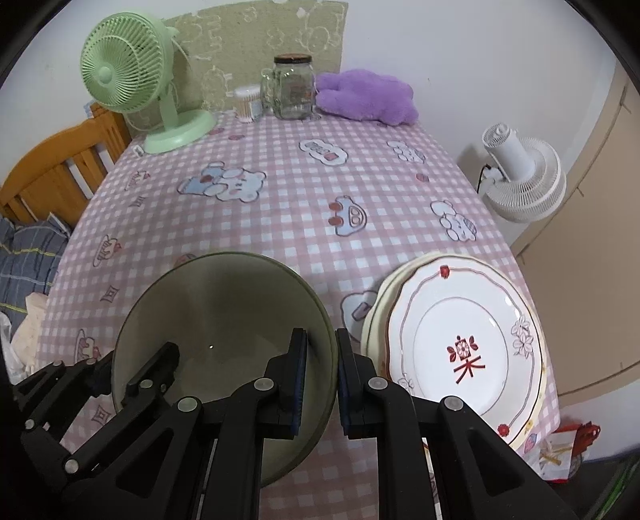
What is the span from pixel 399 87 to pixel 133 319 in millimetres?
587

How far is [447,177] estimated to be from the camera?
0.363 m

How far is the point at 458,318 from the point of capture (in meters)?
0.197

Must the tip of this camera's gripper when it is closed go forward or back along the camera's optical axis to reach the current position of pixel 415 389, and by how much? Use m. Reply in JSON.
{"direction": "forward", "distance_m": 0.023}

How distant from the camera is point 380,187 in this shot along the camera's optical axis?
0.327m

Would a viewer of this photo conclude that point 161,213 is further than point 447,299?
Yes

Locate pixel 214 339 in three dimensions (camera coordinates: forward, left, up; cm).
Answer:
(15.4, 7.1, -4.5)

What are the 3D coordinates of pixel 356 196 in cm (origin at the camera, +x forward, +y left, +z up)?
(31.2, -5.1, 10.3)

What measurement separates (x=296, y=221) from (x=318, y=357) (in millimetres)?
201

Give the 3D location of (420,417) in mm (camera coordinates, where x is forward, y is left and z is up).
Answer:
(66, -34, -47)

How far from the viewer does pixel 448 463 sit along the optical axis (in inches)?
1.87

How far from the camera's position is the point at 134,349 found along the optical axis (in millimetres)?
111

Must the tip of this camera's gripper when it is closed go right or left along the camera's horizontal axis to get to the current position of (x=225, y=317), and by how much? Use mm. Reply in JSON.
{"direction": "left", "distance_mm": 63}

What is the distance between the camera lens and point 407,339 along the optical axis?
0.168 m

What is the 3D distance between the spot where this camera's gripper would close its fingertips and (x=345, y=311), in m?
0.101

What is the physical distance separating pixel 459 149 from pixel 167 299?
833 mm

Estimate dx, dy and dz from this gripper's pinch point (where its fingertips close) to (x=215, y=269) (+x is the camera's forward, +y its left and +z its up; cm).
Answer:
(1.4, 6.4, 3.9)

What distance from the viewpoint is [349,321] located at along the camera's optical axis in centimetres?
22.2

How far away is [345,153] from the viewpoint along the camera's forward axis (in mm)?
365

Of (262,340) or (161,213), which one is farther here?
(161,213)

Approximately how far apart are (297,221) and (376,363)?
18.4 cm

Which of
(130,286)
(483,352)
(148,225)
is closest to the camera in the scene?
(483,352)

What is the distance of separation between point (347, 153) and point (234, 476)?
41.2cm

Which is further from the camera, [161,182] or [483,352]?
[161,182]

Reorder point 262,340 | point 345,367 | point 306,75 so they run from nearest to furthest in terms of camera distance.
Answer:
point 345,367, point 262,340, point 306,75

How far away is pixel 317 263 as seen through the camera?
0.830 ft

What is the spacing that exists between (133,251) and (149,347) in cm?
19.6
